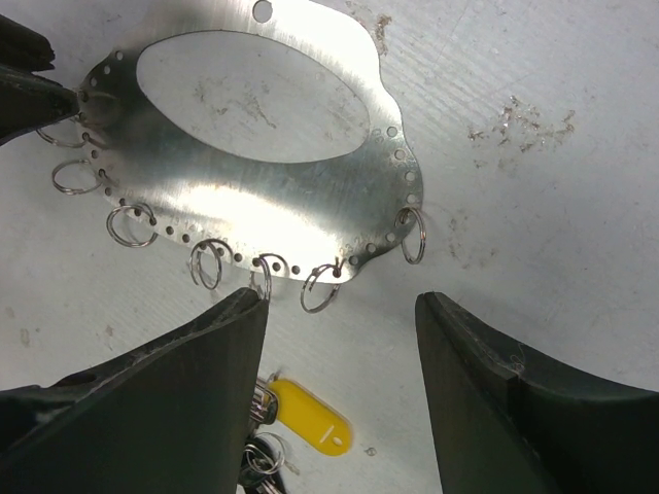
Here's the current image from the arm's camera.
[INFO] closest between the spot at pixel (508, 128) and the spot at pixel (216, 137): The spot at pixel (508, 128).
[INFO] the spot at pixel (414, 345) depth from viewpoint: 19.7 cm.
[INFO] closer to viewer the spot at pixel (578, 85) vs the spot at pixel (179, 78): The spot at pixel (578, 85).
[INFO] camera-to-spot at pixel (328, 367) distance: 21.1 cm.
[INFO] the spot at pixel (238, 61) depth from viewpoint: 19.5 cm.
